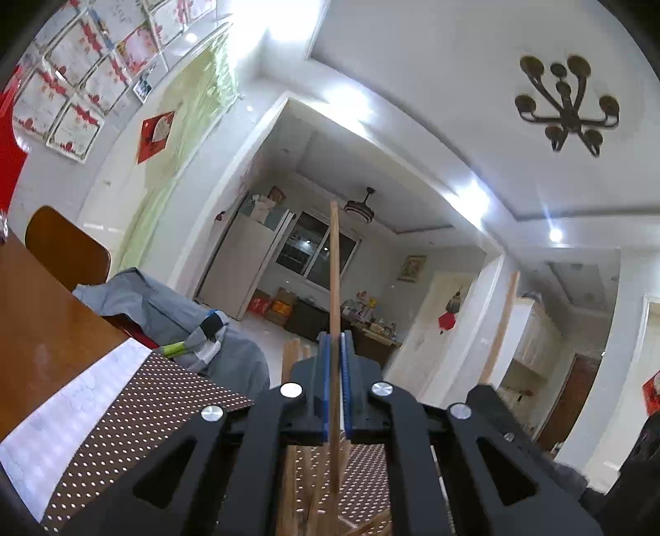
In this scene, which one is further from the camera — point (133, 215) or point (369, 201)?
point (369, 201)

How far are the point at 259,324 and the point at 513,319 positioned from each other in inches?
136.03

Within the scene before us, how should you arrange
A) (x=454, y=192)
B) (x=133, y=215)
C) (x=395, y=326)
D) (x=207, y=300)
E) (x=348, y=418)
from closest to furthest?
(x=348, y=418) < (x=133, y=215) < (x=454, y=192) < (x=207, y=300) < (x=395, y=326)

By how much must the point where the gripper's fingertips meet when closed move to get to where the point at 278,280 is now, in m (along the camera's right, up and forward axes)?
(-0.938, -0.033, 4.233)

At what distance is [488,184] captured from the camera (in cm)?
198.4

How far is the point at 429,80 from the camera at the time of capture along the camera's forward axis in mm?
1300

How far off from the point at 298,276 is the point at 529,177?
3.774m

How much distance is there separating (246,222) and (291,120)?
142.0cm

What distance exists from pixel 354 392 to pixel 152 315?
565mm

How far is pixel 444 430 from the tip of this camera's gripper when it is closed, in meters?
0.077

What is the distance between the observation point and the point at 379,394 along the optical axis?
0.256ft

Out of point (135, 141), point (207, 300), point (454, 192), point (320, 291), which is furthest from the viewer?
point (320, 291)

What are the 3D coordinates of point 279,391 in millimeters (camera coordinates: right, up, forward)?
(-18, -40, 81)

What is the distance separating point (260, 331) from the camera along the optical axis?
3.267m

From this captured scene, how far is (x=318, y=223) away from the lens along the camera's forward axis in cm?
448.0

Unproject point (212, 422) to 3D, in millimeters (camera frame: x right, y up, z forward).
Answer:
(-37, -45, 62)

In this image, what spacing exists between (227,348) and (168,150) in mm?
1653

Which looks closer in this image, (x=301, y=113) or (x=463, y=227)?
(x=301, y=113)

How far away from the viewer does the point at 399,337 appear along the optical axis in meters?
3.647

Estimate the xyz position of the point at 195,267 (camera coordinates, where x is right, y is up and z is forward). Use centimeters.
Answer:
(-134.9, 8.8, 224.9)

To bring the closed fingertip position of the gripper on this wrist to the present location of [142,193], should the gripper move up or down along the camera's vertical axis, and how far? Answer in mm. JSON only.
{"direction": "up", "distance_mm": 621}

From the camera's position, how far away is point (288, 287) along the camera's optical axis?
440.6cm

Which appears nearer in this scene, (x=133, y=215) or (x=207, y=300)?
(x=133, y=215)

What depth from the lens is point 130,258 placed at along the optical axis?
149.9 centimetres

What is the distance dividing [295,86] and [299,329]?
137.16 inches

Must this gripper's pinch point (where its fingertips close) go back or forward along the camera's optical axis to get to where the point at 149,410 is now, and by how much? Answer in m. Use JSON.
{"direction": "forward", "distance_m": 0.105}

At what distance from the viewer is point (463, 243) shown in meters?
3.281
